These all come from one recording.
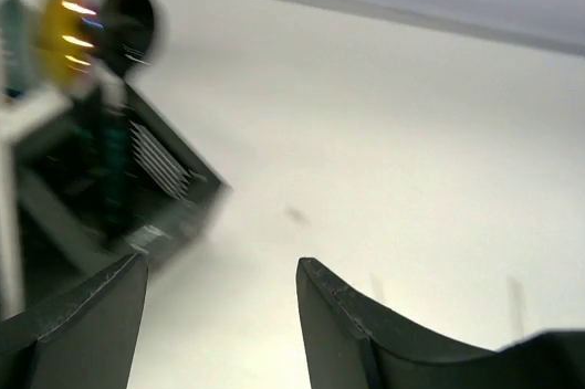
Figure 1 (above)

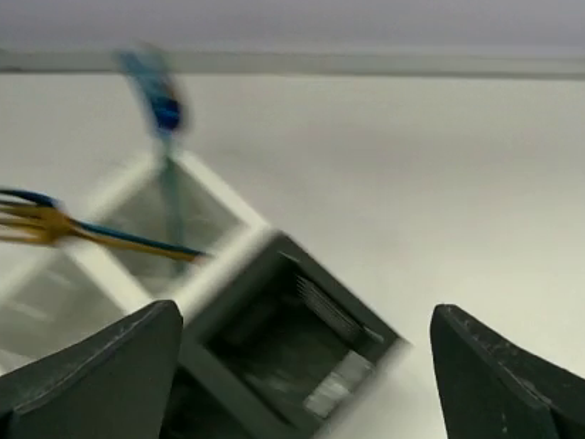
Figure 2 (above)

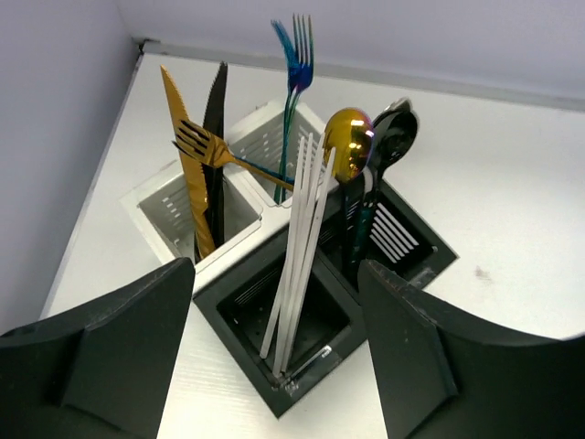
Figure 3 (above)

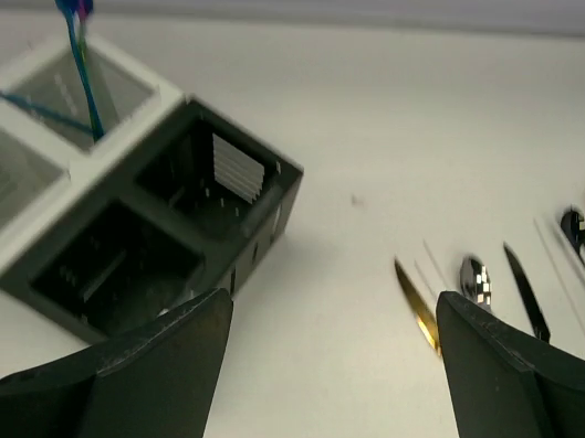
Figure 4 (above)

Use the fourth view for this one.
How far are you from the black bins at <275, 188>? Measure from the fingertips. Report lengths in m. The gap is 0.19 m.
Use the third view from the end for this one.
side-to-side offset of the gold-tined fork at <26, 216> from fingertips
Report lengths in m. About 0.17 m left.
